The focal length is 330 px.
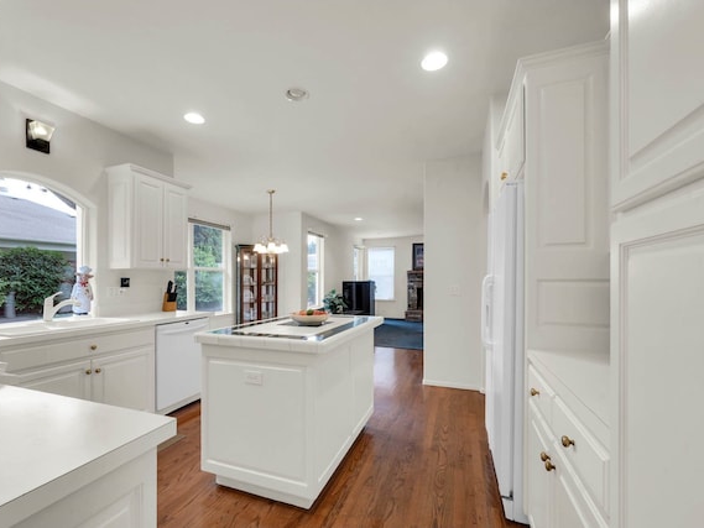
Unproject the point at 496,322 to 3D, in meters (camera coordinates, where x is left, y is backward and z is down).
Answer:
(-0.81, -1.90, 0.33)

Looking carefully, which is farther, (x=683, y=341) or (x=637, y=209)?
(x=637, y=209)

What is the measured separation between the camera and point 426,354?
3.89 meters

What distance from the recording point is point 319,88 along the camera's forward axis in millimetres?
2364

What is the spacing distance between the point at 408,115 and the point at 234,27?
1515 mm

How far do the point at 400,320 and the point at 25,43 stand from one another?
894cm

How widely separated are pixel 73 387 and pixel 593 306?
10.5 feet

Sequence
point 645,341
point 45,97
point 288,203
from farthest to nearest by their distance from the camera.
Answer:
point 288,203 > point 45,97 > point 645,341

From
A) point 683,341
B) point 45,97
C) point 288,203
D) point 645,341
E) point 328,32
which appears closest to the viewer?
point 683,341

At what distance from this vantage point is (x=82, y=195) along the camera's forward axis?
2746 millimetres

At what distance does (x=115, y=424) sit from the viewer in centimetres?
82

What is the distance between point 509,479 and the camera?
172 centimetres

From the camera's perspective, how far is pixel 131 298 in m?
3.16

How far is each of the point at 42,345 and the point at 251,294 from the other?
13.4ft

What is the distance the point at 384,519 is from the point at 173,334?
92.6 inches

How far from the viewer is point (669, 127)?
1.67 feet

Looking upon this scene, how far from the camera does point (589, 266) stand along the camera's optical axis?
1.51m

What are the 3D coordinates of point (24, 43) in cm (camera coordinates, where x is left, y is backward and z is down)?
(191, -184, -128)

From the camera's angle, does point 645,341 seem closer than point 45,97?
Yes

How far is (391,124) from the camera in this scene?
2946mm

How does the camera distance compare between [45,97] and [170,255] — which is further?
[170,255]

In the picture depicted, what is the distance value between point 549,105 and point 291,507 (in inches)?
94.3

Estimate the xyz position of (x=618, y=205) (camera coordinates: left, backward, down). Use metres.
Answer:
(-0.52, -0.67, -0.11)
